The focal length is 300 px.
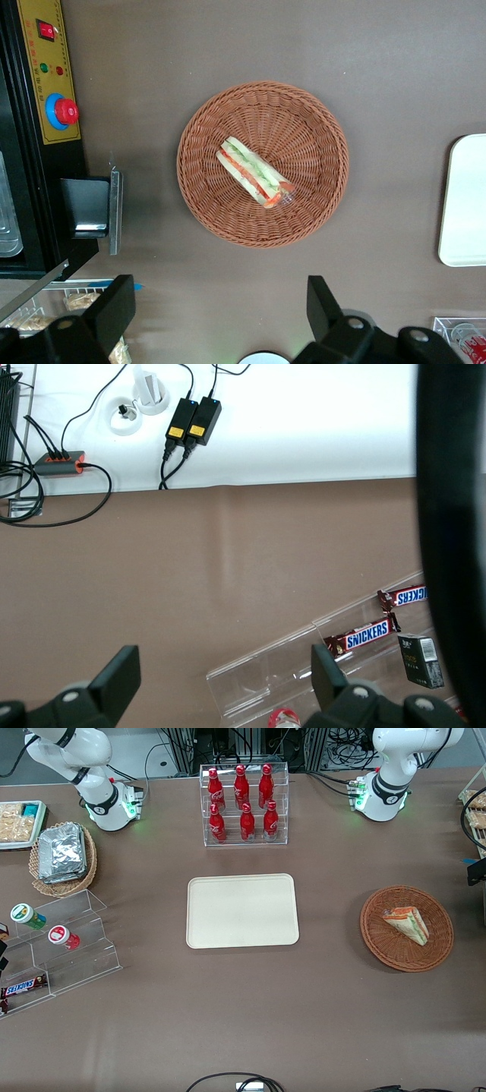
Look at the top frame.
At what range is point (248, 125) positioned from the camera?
52.2 centimetres

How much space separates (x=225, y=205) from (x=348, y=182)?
23.9 centimetres

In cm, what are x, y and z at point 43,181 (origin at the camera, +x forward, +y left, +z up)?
(44.8, 30.8, 0.7)

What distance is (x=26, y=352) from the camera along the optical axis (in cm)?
9.8

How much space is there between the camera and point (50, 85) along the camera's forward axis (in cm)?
45.7

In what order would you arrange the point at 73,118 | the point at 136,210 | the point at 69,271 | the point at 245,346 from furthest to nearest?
the point at 245,346 > the point at 136,210 > the point at 69,271 > the point at 73,118

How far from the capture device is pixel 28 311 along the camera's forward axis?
65.6 cm

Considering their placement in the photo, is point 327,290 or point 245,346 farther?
point 245,346

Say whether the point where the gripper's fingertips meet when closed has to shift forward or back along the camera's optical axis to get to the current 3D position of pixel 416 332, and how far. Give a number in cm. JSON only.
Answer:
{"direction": "back", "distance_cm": 6.7}

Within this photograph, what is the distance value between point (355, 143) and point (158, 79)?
14.70 inches

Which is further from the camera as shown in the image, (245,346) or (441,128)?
(245,346)

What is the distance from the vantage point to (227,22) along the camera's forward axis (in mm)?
491

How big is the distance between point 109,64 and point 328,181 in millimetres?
442

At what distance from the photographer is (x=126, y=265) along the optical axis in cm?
63.9

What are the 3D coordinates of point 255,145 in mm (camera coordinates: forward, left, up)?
(531, -19, 72)

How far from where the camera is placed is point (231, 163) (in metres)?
0.494

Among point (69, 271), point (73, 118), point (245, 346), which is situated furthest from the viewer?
point (245, 346)

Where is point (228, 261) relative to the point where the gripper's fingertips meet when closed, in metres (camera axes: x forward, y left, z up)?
(0.460, 0.024, -0.107)

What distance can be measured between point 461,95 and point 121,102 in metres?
0.600

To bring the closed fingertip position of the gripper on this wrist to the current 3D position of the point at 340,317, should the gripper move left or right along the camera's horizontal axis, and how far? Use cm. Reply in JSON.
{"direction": "right", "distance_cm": 4.8}

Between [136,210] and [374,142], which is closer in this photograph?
[374,142]

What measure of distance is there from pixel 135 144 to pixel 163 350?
498 millimetres

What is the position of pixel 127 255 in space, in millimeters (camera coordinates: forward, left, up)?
(632, 254, -149)

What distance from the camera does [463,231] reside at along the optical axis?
0.571 metres

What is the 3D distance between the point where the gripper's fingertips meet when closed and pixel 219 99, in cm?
36.6

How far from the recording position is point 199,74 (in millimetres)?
517

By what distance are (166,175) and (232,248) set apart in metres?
0.200
